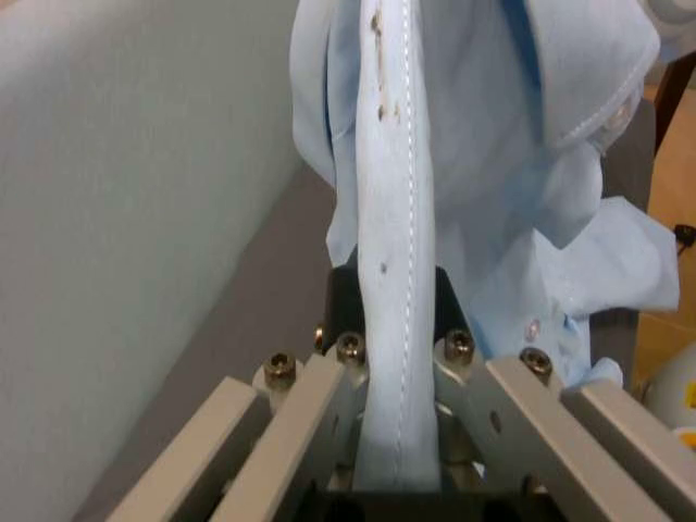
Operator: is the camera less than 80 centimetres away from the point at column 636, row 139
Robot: Yes.
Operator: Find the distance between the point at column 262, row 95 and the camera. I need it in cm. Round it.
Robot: About 65 centimetres.
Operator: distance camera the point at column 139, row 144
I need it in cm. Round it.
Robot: About 48 centimetres.
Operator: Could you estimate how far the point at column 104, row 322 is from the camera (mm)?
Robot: About 483 millimetres.
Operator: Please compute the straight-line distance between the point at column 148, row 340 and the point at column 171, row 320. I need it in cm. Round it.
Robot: About 4 centimetres.
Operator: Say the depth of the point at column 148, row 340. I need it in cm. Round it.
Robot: About 54 centimetres.
